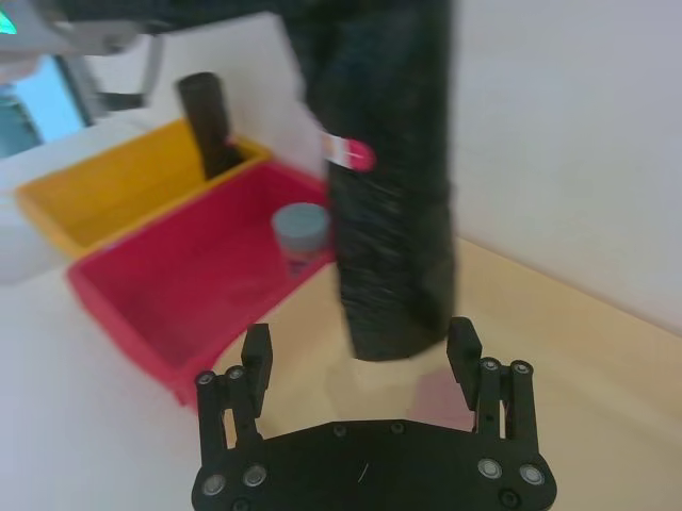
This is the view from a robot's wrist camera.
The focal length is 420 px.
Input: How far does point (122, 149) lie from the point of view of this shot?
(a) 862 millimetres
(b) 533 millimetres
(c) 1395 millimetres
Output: (b) 533 millimetres
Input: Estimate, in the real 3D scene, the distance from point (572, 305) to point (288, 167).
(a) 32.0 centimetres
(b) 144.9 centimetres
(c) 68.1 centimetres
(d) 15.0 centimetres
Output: (a) 32.0 centimetres
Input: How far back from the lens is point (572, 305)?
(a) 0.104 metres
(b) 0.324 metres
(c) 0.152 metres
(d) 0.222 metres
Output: (b) 0.324 metres
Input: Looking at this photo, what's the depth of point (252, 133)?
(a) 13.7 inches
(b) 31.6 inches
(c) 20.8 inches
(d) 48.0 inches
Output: (c) 20.8 inches
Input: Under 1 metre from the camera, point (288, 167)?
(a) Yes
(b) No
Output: (a) Yes
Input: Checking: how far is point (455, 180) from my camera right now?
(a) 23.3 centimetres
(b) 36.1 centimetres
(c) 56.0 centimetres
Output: (b) 36.1 centimetres
